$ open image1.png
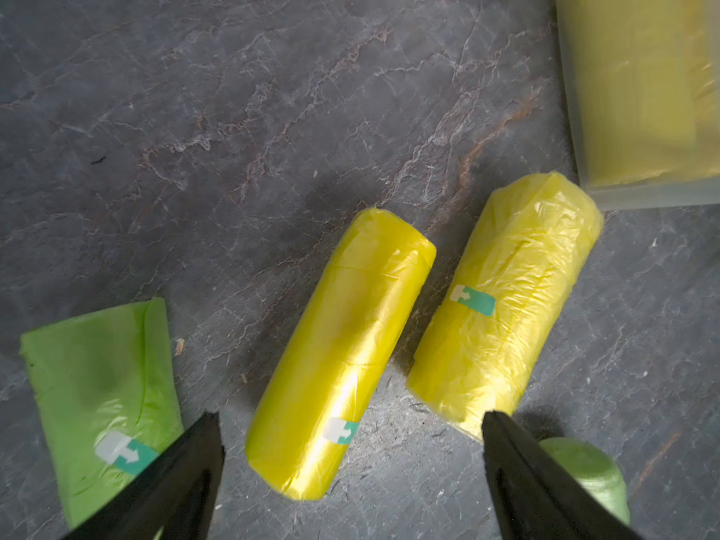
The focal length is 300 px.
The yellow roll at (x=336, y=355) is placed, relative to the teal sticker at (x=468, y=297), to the left in this shot.
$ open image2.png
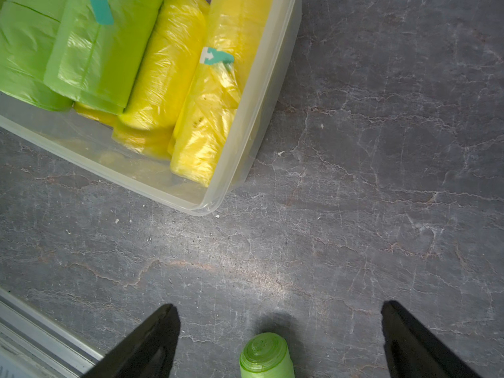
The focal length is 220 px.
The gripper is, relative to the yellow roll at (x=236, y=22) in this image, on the right.
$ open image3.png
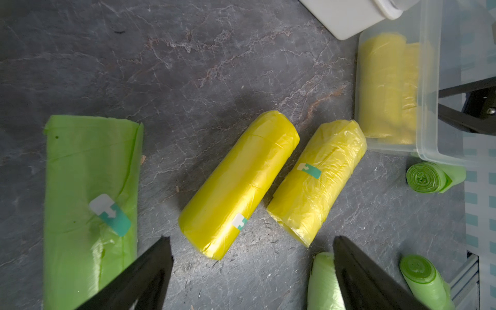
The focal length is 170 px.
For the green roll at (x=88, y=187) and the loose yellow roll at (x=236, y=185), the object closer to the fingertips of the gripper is the loose yellow roll.
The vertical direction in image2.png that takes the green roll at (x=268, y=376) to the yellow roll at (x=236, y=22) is up.
